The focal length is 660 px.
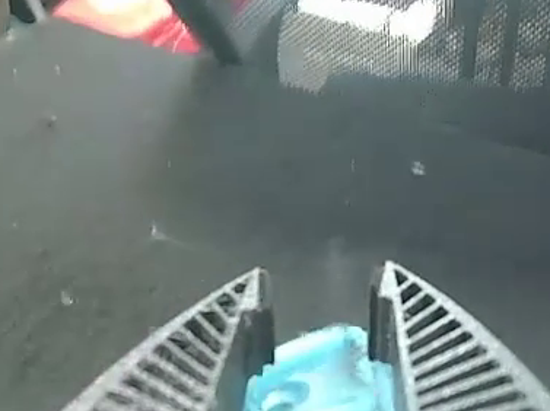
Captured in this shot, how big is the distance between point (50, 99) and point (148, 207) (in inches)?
6.65

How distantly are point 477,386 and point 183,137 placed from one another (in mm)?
416

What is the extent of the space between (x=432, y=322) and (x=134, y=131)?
0.420m

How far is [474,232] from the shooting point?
39.2 centimetres

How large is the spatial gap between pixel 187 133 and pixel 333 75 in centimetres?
12.6

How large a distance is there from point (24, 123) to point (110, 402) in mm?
478

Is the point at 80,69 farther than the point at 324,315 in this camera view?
Yes

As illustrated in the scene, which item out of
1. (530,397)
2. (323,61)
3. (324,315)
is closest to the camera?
(530,397)

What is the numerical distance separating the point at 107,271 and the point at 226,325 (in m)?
0.310

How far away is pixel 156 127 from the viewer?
505 millimetres

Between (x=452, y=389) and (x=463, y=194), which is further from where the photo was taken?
(x=463, y=194)

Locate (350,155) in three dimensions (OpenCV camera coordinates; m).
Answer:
(0.053, -0.035, 0.457)

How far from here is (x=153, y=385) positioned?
3.87 inches

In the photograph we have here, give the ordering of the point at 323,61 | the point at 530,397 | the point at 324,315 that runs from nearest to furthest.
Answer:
the point at 530,397 → the point at 324,315 → the point at 323,61

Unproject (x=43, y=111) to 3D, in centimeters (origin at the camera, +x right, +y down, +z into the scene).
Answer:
(-18.4, -7.5, 54.0)

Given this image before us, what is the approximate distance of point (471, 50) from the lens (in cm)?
45.4

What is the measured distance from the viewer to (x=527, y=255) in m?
0.374

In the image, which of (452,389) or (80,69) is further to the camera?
(80,69)

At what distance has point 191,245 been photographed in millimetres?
415

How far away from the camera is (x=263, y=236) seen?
0.412 meters

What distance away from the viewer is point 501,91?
1.546ft

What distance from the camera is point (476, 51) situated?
454 millimetres

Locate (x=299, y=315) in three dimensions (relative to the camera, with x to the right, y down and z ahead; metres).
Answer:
(0.014, 0.061, 0.368)
